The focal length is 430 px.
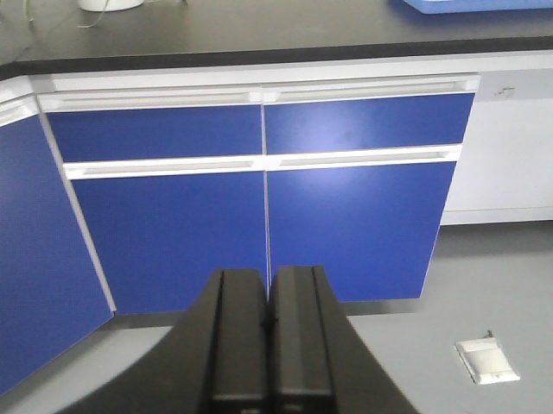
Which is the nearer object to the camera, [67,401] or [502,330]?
[67,401]

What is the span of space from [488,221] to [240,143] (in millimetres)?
987

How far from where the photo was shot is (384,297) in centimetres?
110.3

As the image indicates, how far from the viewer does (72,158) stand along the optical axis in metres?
0.822

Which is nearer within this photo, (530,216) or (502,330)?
(502,330)

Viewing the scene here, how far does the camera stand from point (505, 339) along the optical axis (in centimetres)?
108.8

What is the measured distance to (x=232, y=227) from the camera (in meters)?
0.935

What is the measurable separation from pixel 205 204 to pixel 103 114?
0.267 meters

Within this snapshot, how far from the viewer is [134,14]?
0.886m

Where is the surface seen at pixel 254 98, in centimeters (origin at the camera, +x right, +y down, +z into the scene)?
(-2.6, -16.2, 76.3)

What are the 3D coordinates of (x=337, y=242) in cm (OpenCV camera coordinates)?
(15.7, 12.5, 97.7)

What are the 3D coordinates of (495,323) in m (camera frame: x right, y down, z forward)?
(0.596, 0.357, 1.128)

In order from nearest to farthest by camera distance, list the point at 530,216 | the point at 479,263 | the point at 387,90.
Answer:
the point at 387,90
the point at 479,263
the point at 530,216

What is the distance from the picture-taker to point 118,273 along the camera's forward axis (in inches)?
39.53

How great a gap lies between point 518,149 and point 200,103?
96.9 centimetres

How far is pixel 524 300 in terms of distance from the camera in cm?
118.2

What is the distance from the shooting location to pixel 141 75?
0.711 meters

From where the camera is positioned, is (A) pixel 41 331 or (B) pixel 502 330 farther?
(B) pixel 502 330

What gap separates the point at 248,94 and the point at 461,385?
827 millimetres

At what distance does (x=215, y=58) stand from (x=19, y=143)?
0.380 metres

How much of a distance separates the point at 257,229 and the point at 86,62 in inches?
18.61

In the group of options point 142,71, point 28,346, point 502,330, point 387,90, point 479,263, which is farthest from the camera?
point 479,263

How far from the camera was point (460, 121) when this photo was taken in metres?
0.812
